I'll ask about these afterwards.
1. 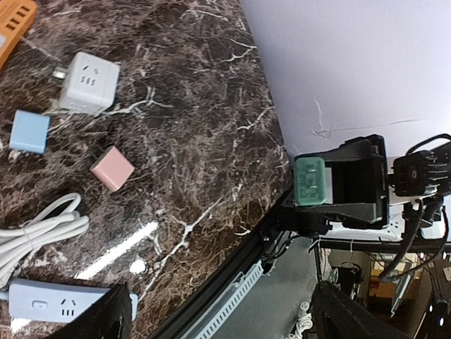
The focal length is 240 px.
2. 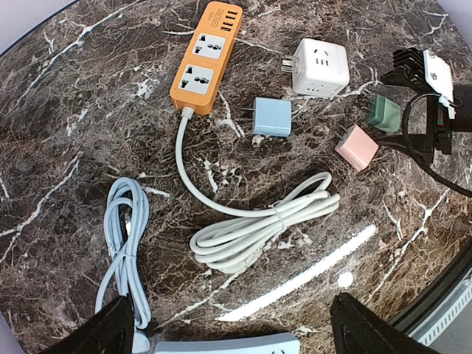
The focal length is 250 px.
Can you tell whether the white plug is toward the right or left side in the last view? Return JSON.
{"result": "right"}
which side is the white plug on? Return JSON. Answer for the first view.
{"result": "left"}
